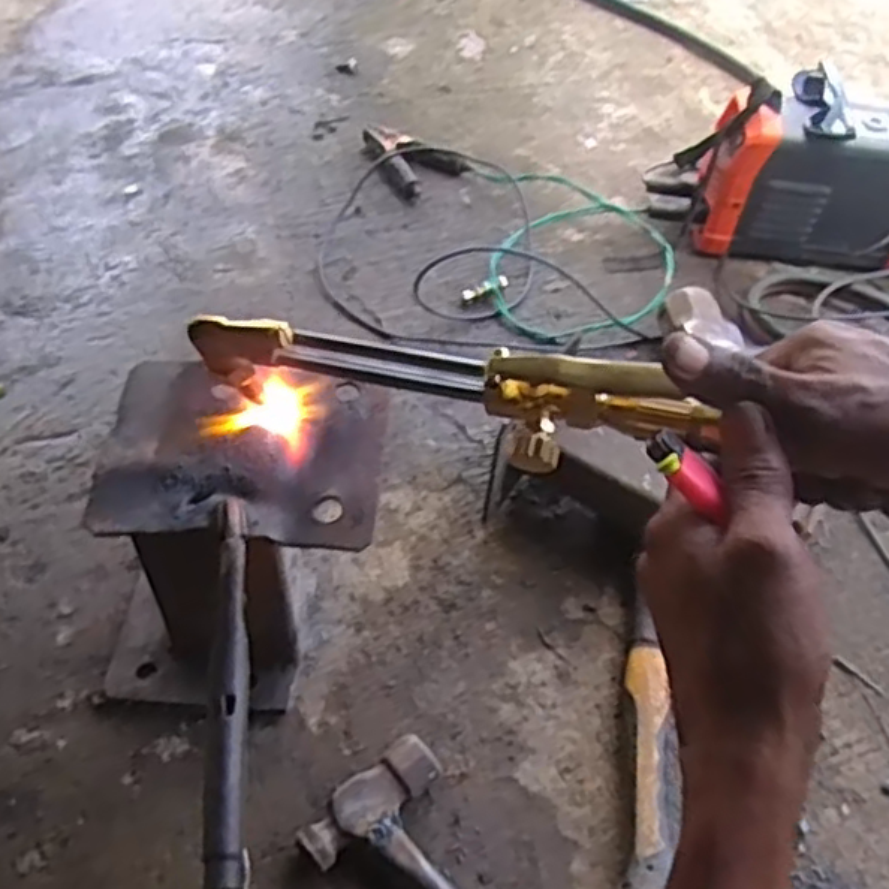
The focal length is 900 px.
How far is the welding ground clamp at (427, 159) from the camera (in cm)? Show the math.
Opposite edges: (362, 130), (470, 170)
True size ≈ 14.5 cm
Size in the image = √((470 − 362)² + (170 − 130)²) = 115 px
Depth = focal length × true size / size in the image = 900 × 14.5 / 115 = 113.5 cm
